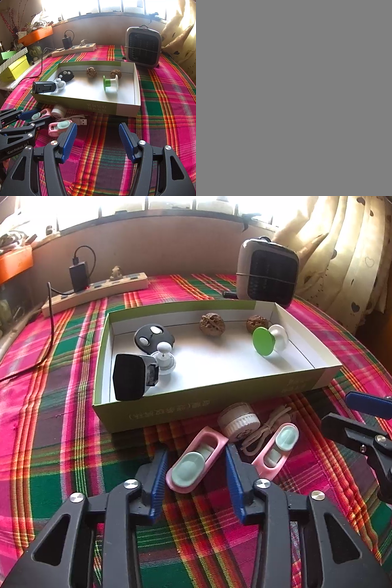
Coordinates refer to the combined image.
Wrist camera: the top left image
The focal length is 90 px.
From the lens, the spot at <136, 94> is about 17.1 cm away.
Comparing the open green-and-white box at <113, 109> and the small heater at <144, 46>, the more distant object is the small heater.
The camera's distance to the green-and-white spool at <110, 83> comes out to 19.3 cm.
